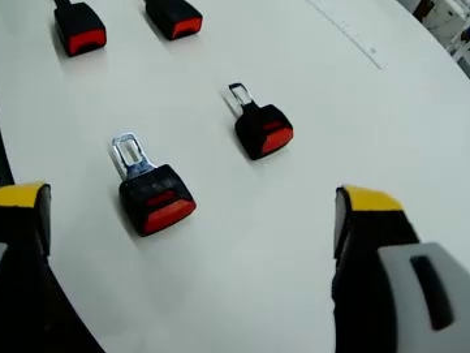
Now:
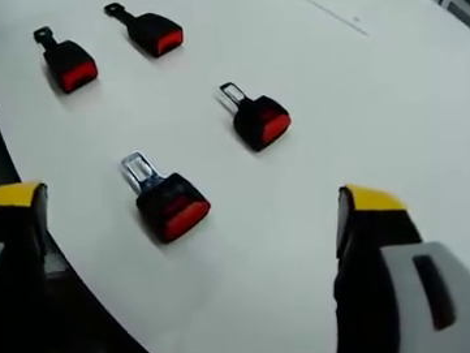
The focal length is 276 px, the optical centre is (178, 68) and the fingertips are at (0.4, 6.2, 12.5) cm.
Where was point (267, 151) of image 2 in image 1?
[264, 162]
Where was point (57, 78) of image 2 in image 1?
[63, 39]
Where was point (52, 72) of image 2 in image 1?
[59, 31]
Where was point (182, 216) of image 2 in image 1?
[165, 212]
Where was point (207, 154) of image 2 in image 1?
[203, 152]
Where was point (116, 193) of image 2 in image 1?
[100, 174]
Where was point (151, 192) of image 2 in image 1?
[137, 179]
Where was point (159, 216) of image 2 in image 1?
[141, 207]
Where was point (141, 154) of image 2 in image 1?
[134, 137]
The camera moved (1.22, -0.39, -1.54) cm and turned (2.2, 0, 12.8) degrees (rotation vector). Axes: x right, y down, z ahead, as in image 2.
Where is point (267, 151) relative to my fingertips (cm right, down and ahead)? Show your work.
Match in image 1: (264, 162)
Lens distortion: too large to triangulate
Depth by eye ~ 26.8 cm
Right of the camera ~ 9.3 cm
Down from the camera ~ 8.7 cm
Offset = (right, down, depth) - fingertips = (9.3, 8.7, 26.8) - (0.4, 6.2, 12.5) = (8.9, 2.5, 14.3) cm
Between the fingers? no
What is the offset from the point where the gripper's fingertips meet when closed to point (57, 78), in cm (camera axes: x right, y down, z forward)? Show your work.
Match in image 1: (63, 39)
Lens distortion: small
With the camera's turn undone = (63, 39) rotated by (-2.2, 0, -12.8) degrees = (61, 76)
Parallax in x = 61 - 57 = 4 px, too small to triangulate
Depth by eye ~ 30.3 cm
Right of the camera ~ -14.2 cm
Down from the camera ~ 1.2 cm
Offset = (right, down, depth) - fingertips = (-14.2, 1.2, 30.3) - (0.4, 6.2, 12.5) = (-14.6, -5.0, 17.8) cm
Between the fingers? no
